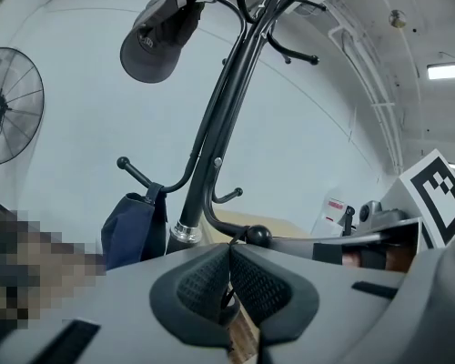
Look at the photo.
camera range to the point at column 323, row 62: 1.30m
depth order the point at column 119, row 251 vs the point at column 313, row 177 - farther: The point at column 313, row 177
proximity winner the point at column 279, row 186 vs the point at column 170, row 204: The point at column 170, row 204
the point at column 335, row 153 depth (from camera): 1.67m
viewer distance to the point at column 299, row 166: 1.46m
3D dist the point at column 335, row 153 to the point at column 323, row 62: 1.34m
